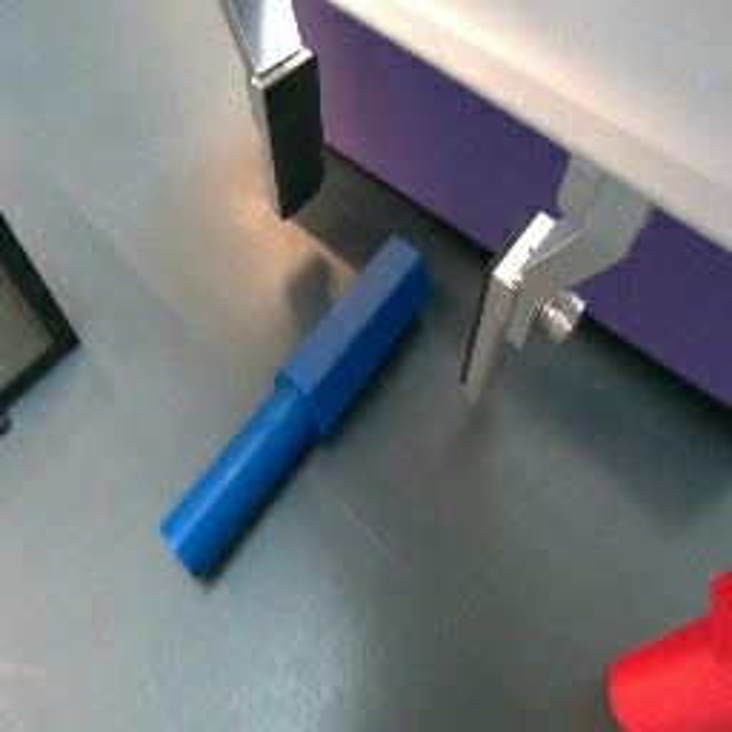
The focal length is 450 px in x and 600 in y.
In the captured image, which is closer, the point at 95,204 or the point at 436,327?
the point at 436,327

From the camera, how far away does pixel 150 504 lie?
0.132m

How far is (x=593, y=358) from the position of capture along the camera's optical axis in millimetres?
153

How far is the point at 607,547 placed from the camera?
0.408 feet

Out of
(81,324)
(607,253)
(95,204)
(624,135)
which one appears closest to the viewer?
(624,135)

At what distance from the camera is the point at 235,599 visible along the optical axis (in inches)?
4.71

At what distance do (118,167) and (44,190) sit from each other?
3.2cm

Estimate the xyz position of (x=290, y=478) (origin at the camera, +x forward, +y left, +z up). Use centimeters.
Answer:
(13.5, 2.0, -2.6)

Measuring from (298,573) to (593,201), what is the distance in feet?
0.325

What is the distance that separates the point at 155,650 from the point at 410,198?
0.488 ft

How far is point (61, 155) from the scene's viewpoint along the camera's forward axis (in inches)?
8.29

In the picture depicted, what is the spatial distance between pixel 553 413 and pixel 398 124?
0.097m

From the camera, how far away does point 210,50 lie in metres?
0.252

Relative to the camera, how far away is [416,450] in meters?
0.139

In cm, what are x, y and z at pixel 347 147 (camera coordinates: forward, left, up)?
(19.6, 0.5, 7.2)

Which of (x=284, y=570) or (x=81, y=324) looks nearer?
(x=284, y=570)

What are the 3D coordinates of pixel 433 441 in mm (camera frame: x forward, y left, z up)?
(140, -24, -18)

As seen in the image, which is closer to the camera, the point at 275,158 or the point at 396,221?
the point at 275,158

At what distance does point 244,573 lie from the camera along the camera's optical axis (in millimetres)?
123

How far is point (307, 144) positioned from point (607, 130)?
117 millimetres

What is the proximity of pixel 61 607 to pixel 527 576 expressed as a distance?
12.7cm

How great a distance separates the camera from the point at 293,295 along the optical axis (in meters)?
0.168

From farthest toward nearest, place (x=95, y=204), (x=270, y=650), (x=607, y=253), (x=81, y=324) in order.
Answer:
(x=95, y=204) → (x=81, y=324) → (x=270, y=650) → (x=607, y=253)
